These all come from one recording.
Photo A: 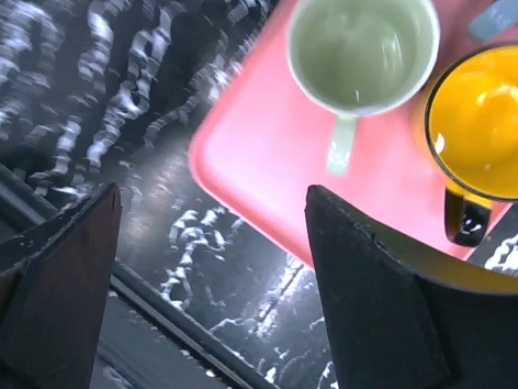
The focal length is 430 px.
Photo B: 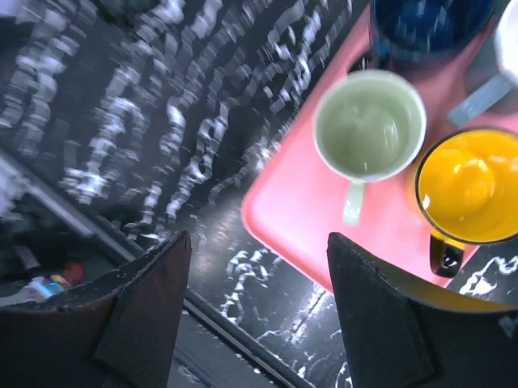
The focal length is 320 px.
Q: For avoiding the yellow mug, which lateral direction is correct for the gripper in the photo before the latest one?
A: left
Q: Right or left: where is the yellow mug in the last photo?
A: right
